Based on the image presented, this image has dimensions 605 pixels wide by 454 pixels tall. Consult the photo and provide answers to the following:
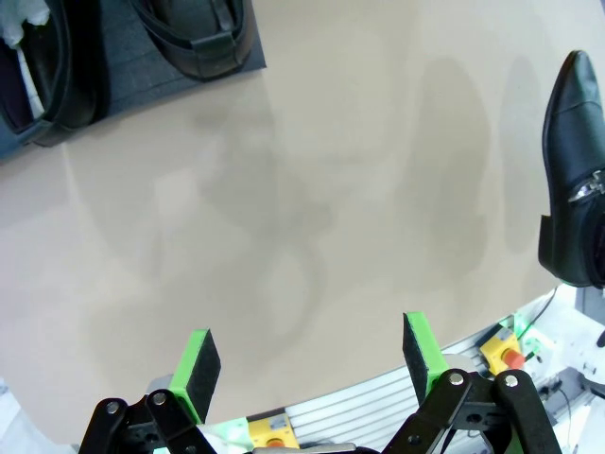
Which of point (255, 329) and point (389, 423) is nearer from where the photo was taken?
point (255, 329)

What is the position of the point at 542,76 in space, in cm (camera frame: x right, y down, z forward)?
(35.5, -23.4, 39.0)

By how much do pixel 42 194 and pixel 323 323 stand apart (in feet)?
1.172

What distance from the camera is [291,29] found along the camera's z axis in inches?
12.45

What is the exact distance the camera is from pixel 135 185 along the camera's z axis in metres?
0.320

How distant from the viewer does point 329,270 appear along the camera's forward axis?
1.256 ft

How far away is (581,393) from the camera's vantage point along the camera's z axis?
76.8 cm

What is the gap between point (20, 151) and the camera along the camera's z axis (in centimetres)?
27.9

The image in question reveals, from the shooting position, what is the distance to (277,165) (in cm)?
34.6

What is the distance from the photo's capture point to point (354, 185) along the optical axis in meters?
0.368

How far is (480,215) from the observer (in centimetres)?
41.2

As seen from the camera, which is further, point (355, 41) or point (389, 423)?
point (389, 423)

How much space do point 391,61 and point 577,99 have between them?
0.701ft

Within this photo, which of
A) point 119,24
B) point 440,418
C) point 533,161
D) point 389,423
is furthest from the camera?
point 389,423

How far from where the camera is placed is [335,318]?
15.66 inches

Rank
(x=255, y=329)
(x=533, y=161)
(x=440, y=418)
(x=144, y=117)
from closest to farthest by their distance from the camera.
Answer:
1. (x=440, y=418)
2. (x=144, y=117)
3. (x=255, y=329)
4. (x=533, y=161)

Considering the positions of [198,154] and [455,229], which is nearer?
[198,154]

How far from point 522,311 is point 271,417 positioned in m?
0.563

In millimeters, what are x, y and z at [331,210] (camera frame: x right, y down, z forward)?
(28, -24, 368)

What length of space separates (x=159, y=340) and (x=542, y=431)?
1.252ft

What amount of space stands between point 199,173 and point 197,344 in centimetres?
24.3

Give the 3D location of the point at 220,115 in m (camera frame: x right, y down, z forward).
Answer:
(-0.084, -0.116, 0.323)

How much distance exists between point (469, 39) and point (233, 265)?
1.316 feet
